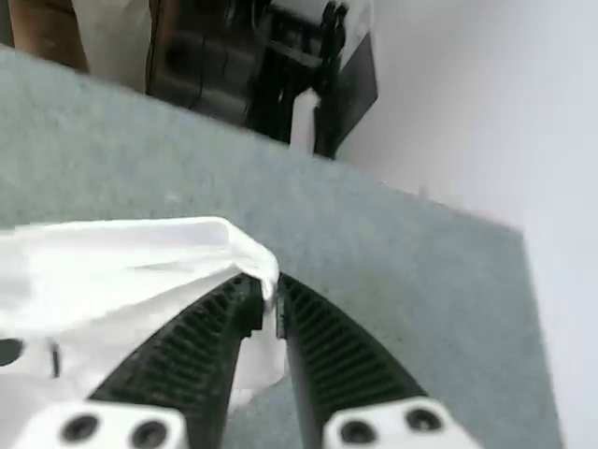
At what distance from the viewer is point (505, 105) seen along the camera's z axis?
0.621 m

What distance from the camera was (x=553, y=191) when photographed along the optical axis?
520 millimetres

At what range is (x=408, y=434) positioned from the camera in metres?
0.073

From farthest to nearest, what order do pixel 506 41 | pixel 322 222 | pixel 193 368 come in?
pixel 506 41 → pixel 322 222 → pixel 193 368

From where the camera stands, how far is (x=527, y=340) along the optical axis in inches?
19.04

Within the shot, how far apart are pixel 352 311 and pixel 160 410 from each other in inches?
14.42

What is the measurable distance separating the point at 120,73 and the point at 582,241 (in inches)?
33.63

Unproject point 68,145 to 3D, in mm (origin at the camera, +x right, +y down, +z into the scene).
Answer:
(-214, -68, 405)

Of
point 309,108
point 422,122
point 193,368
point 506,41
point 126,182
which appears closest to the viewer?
point 193,368

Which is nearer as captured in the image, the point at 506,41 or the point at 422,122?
the point at 506,41

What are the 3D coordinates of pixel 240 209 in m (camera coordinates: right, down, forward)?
(-0.054, -0.009, 0.435)

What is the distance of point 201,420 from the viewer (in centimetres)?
8.0

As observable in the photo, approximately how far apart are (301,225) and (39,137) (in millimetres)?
265

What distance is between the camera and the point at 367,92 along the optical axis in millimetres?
1054

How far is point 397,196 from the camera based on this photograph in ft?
1.686

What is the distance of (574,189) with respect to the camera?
1.626 feet

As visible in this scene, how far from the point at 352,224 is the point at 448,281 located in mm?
127

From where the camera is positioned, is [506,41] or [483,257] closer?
[483,257]

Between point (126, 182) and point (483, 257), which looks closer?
point (126, 182)

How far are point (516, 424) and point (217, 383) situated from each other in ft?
1.497

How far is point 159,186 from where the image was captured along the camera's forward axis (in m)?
0.416

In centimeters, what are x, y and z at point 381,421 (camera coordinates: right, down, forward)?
(1.5, 3.5, 7.4)

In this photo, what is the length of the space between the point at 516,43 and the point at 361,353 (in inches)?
26.66
